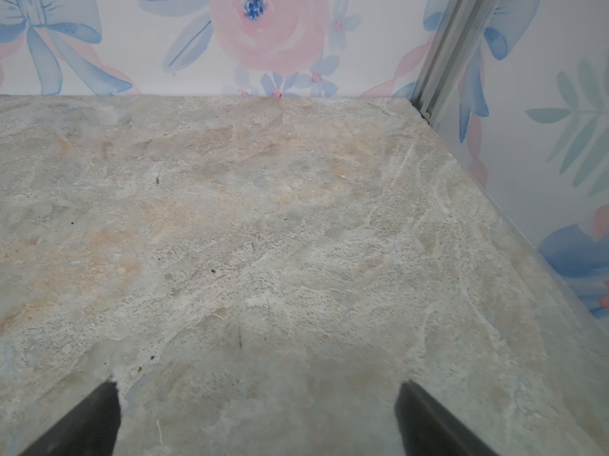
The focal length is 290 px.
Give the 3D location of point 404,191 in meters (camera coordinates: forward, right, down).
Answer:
(0.290, 0.090, -0.031)

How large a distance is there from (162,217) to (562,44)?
38.7cm

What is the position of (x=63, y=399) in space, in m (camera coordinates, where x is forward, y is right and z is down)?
(0.138, -0.128, 0.085)

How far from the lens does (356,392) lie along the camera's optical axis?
169mm

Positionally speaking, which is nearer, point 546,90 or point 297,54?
point 546,90

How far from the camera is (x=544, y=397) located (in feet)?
0.611

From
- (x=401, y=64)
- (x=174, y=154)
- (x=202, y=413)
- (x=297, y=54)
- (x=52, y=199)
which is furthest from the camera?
(x=401, y=64)

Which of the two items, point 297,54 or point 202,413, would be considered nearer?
point 202,413

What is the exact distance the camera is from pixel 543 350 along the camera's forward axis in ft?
0.674

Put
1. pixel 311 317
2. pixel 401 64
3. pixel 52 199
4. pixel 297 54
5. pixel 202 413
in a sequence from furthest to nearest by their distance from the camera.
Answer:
pixel 401 64
pixel 297 54
pixel 52 199
pixel 311 317
pixel 202 413

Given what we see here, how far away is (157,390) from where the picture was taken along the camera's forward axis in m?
0.150

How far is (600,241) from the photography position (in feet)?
0.933

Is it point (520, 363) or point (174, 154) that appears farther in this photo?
point (174, 154)

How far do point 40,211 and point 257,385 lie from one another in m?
0.217

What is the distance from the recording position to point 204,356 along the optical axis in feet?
0.542

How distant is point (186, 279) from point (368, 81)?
0.365 meters

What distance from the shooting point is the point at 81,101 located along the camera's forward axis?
0.329 metres

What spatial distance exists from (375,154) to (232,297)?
21.4 cm

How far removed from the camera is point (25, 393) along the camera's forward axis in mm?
136

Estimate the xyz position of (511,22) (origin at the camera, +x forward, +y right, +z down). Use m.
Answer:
(0.350, 0.217, -0.205)

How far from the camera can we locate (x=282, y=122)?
34.7cm

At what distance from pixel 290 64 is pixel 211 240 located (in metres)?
0.274

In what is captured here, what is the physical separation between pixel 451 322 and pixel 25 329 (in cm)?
26.7
